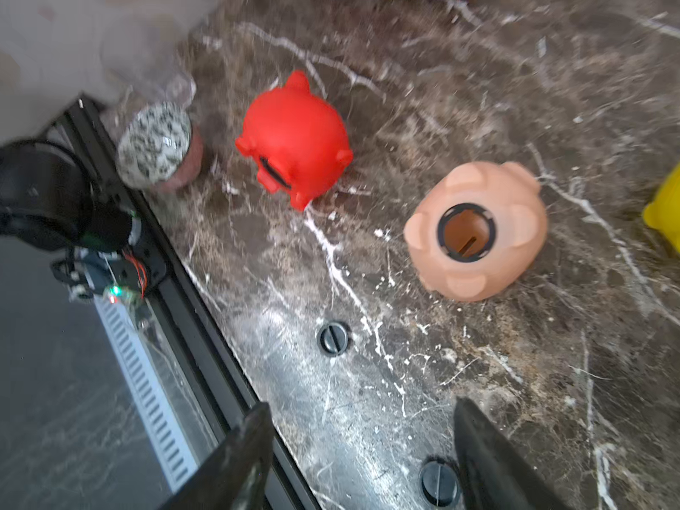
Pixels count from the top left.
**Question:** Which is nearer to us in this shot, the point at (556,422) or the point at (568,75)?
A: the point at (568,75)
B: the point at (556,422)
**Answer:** B

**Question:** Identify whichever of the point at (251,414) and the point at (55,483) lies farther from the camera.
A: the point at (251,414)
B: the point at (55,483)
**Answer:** B

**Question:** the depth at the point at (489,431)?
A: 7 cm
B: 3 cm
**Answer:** A

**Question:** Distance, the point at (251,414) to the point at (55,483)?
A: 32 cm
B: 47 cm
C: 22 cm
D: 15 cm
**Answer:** B

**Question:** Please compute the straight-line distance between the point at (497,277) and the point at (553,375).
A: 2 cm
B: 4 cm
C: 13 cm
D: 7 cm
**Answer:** C

